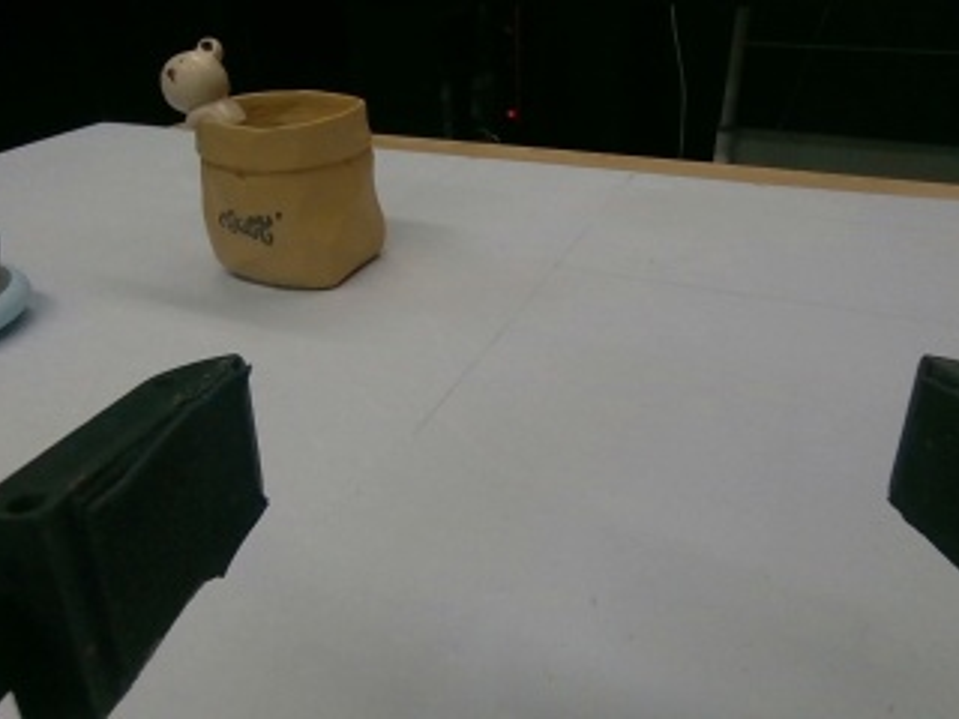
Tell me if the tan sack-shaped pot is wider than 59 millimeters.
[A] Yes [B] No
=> [A] Yes
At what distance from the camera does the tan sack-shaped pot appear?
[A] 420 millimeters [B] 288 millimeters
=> [B] 288 millimeters
